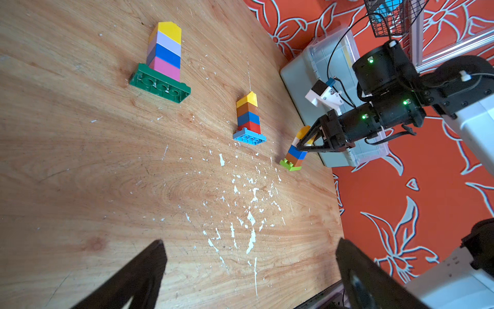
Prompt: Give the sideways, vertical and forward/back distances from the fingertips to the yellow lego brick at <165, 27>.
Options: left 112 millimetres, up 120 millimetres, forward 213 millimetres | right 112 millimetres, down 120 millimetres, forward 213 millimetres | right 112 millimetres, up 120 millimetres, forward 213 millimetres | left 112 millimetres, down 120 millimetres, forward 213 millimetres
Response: left 112 millimetres, up 120 millimetres, forward 213 millimetres

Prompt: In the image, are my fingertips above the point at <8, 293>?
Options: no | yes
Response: yes

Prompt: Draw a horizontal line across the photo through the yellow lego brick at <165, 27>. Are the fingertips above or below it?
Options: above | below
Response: below

